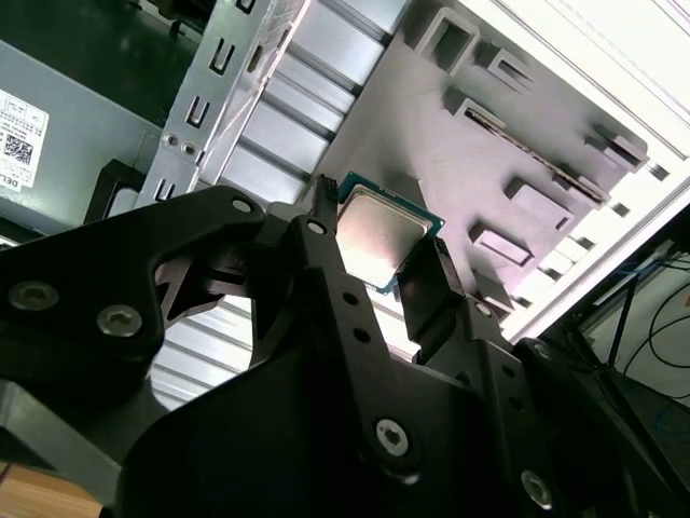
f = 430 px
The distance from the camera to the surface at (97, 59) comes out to 277 mm.
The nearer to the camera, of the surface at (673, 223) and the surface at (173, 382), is the surface at (173, 382).
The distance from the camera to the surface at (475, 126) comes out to 321 mm.
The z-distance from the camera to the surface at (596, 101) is 315 mm.
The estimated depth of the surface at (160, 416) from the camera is 65 mm.
